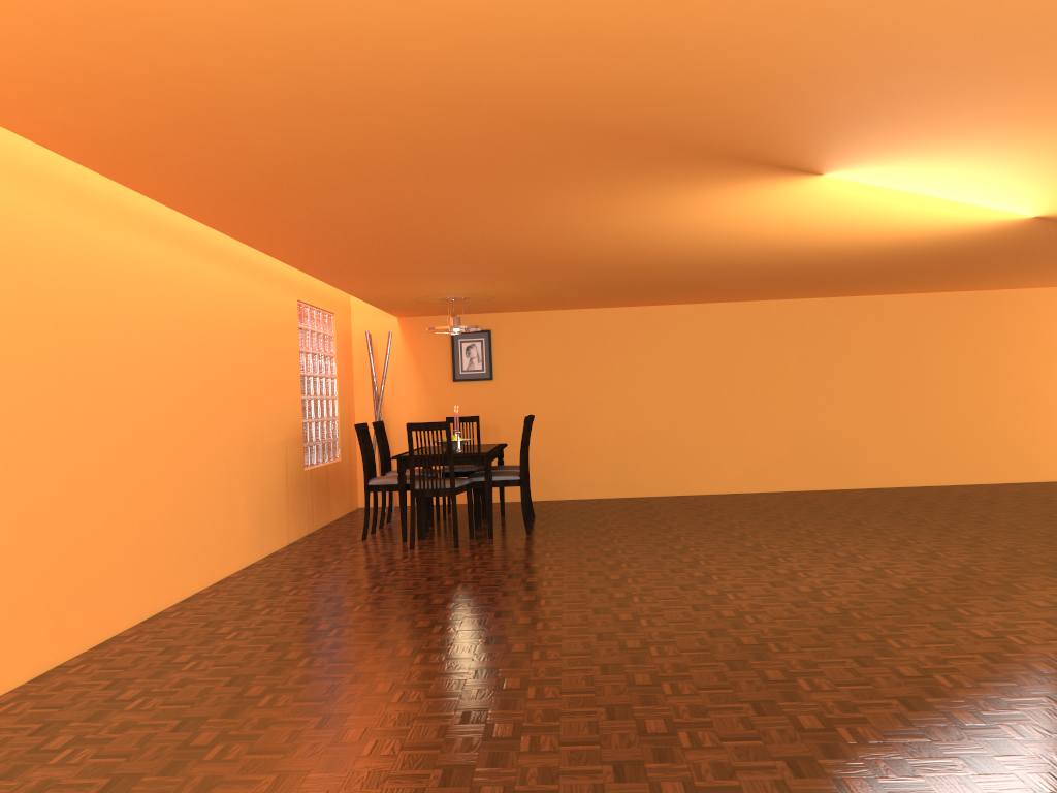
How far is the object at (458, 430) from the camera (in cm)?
638.8
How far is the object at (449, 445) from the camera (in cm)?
665.2
